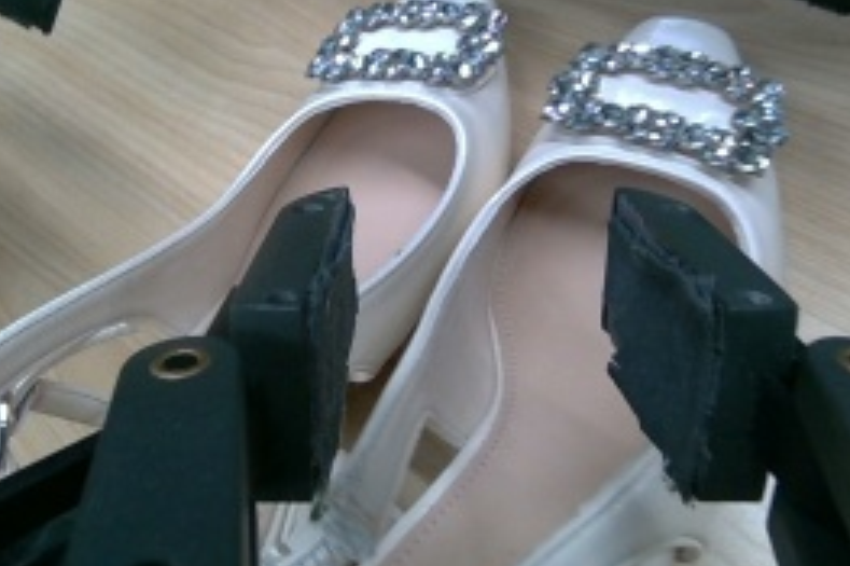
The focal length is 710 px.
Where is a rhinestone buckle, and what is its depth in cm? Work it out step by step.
Location: (738, 150)
Edge pixels: (565, 71), (785, 133)
Size in pixels = √((785 − 565)² + (133 − 71)²) = 229 px
Physical size ≈ 5.6 cm
Depth = focal length × physical size / size in pixels = 710 × 5.6 / 229 = 17.4 cm
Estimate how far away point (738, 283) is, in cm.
7.6
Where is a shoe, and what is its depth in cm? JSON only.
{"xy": [505, 409], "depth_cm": 18.9}
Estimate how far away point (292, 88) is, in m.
0.270
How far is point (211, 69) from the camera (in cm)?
28.8
